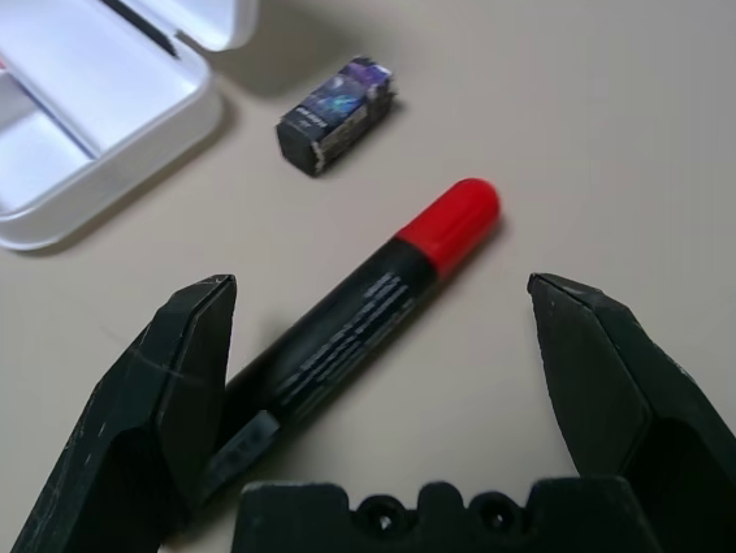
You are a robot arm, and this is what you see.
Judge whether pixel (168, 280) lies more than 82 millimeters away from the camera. Yes.
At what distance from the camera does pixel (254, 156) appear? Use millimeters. 170 millimeters.
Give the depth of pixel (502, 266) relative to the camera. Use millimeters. 151 millimeters.
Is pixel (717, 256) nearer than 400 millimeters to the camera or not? Yes.
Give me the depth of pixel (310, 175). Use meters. 0.165 meters.
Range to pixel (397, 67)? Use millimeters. 189 millimeters.
